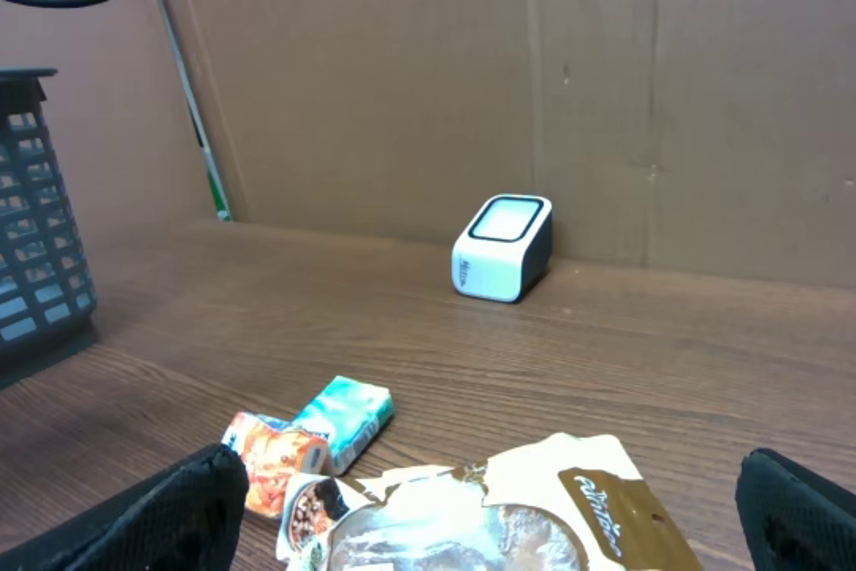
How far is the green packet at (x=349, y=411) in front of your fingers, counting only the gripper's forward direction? The green packet at (x=349, y=411) is 232 millimetres ahead.
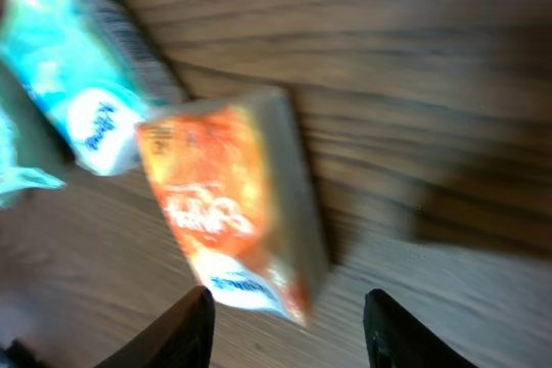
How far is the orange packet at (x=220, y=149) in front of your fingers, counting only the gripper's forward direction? The orange packet at (x=220, y=149) is 20 millimetres ahead.
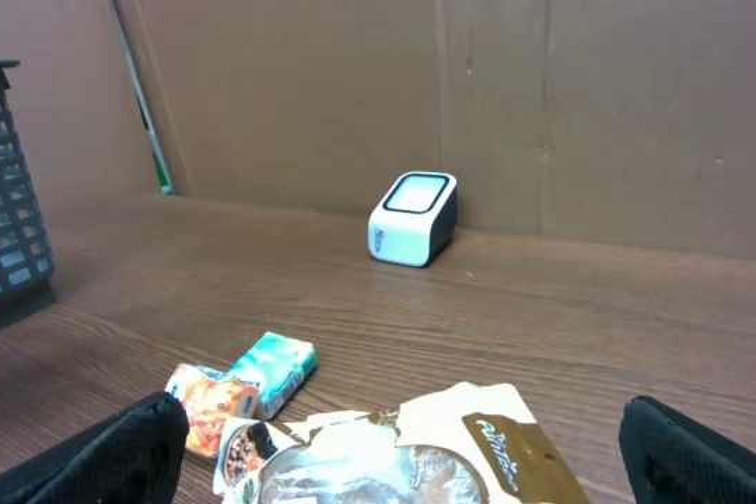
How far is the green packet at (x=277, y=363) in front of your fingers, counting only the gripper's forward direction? The green packet at (x=277, y=363) is 232 millimetres ahead.
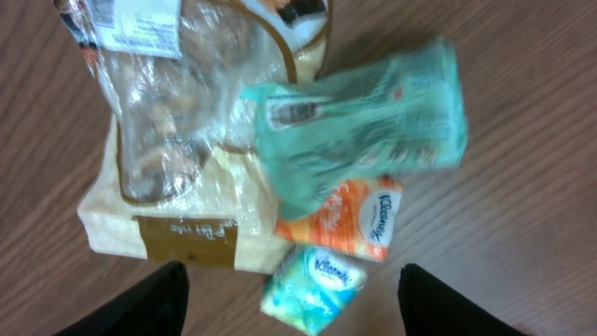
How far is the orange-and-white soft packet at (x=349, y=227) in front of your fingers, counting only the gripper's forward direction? The orange-and-white soft packet at (x=349, y=227) is 83 millimetres ahead.
